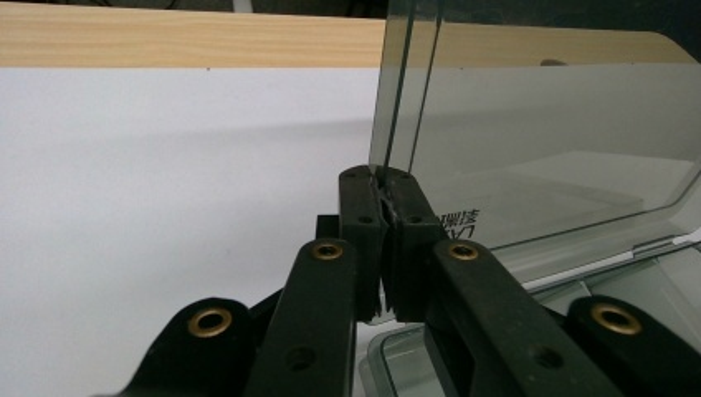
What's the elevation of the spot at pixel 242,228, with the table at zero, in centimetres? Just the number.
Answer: 0.0
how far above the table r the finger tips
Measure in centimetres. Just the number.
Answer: 8.2
